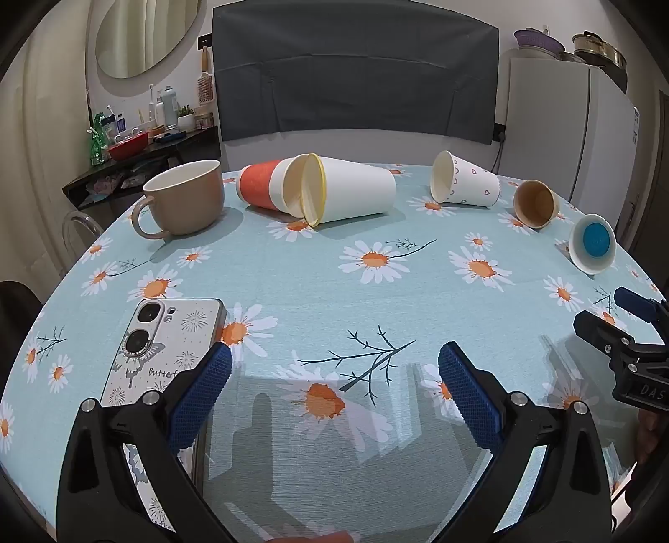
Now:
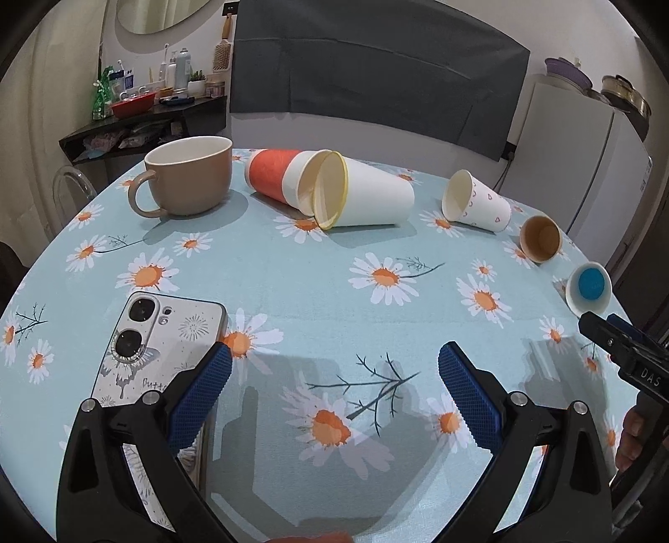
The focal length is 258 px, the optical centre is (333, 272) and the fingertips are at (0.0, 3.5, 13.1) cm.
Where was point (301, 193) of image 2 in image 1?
[289, 198]
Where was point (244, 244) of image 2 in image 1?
[240, 250]
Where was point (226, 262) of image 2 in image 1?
[225, 267]
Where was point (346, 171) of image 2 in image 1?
[323, 169]
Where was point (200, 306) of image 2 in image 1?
[200, 303]
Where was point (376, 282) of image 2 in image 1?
[365, 265]
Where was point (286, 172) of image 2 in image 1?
[271, 180]
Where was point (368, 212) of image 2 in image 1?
[354, 205]
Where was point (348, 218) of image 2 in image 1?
[335, 213]
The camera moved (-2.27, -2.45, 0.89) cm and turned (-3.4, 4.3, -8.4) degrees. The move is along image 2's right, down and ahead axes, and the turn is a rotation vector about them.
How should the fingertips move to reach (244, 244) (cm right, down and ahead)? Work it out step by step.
Same point in image 1: (240, 250)
Lens distortion: small
Corrected for the turn = (240, 250) rotated by (3.4, -4.3, 8.4) degrees = (222, 218)
Shift in y = 218 - 244 = -26 px
Pixels from centre = 218 - 272 = -54 px
Depth = (focal length · move down - pixels from centre · move ahead) / shift = (258 · (-2.45) - (-54) · 0.89) / (-26) = (-632.1 - (-48.06)) / (-26) = -584.04 / (-26) = 22.5 cm
Right of the camera ≈ -8.2 cm
Down from the camera ≈ -2.6 cm
Offset = (right, down, depth) - fingertips = (-8.2, -2.6, 22.5) - (0.0, 3.5, 13.1) = (-8.2, -6.1, 9.4) cm
Between the fingers? no
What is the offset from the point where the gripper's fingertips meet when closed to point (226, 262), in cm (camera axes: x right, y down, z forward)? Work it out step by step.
Same point in image 1: (225, 267)
Lens distortion: small
Corrected for the turn = (225, 267) rotated by (3.4, -4.3, 8.4) degrees = (204, 233)
Shift in y = 233 - 262 = -29 px
Pixels from centre = 233 - 272 = -39 px
Depth = (focal length · move down - pixels from centre · move ahead) / shift = (258 · (-2.45) - (-39) · 0.89) / (-29) = (-632.1 - (-34.71)) / (-29) = -597.39 / (-29) = 20.6 cm
Right of the camera ≈ -9.1 cm
Down from the camera ≈ -0.8 cm
Offset = (right, down, depth) - fingertips = (-9.1, -0.8, 20.6) - (0.0, 3.5, 13.1) = (-9.1, -4.3, 7.5) cm
Between the fingers? no
